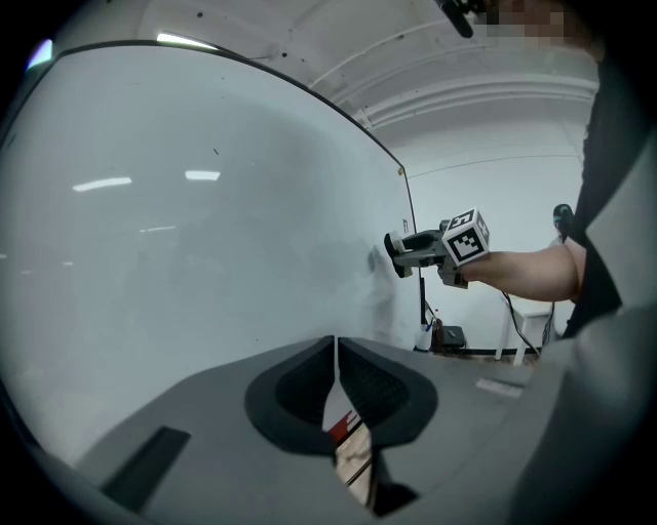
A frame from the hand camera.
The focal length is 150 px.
| Euclidean point column 461, row 333–point column 202, row 235 (metres) | 1.953 |
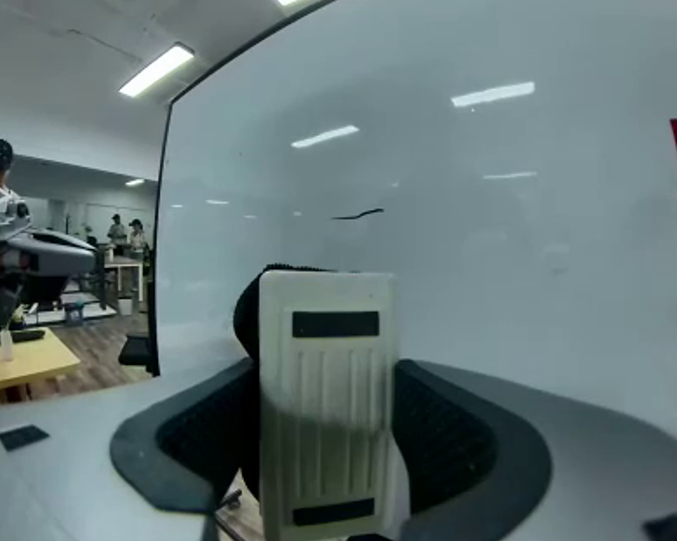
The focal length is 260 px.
| Euclidean point column 540, row 140–point column 364, row 350 (metres) | 0.275 |
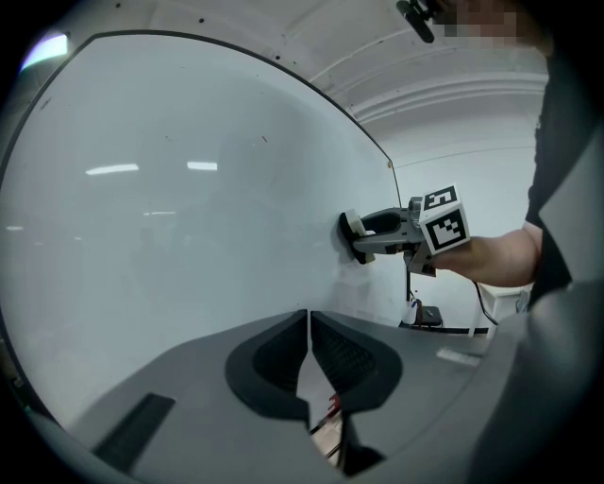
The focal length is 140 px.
| Euclidean point column 393, row 225–point column 353, row 262 (metres) | 0.117 |
